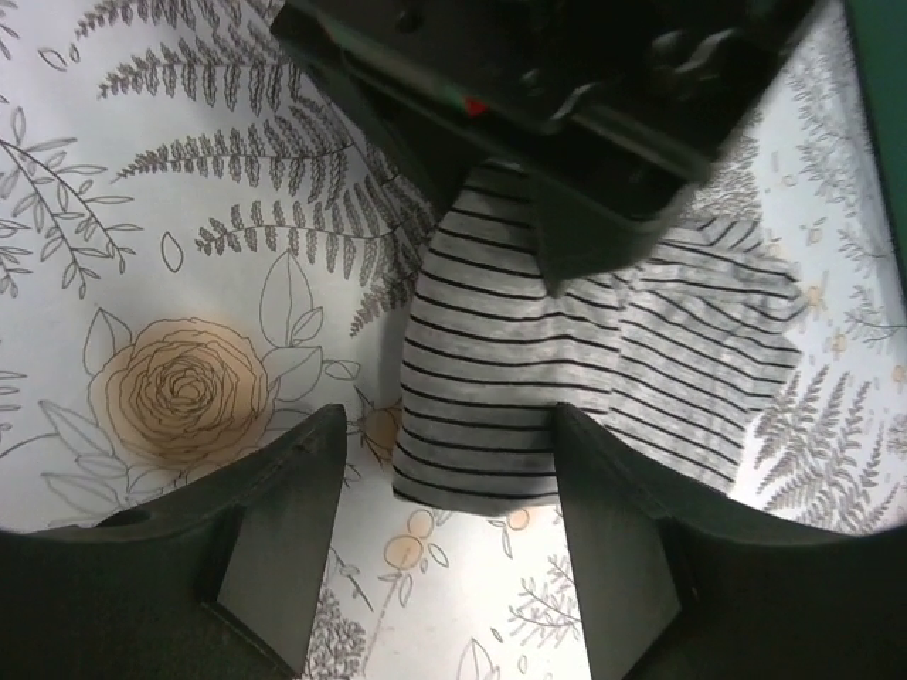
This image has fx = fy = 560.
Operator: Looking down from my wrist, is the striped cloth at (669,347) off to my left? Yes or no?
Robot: no
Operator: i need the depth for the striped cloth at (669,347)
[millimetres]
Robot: about 180 mm
